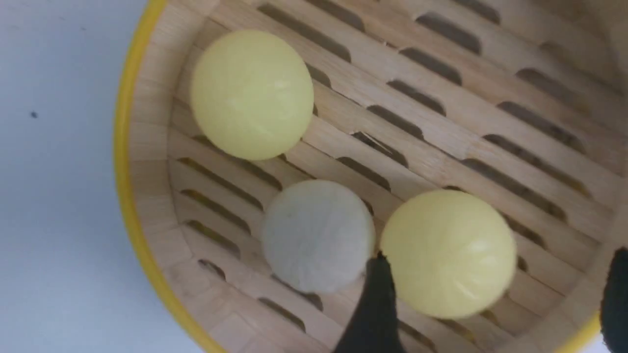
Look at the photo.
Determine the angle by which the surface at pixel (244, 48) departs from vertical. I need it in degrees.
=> 57°
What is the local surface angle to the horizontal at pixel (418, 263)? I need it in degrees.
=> 18°
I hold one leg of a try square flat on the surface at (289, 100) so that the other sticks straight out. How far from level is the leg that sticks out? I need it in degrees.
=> 51°
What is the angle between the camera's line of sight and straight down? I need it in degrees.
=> 15°
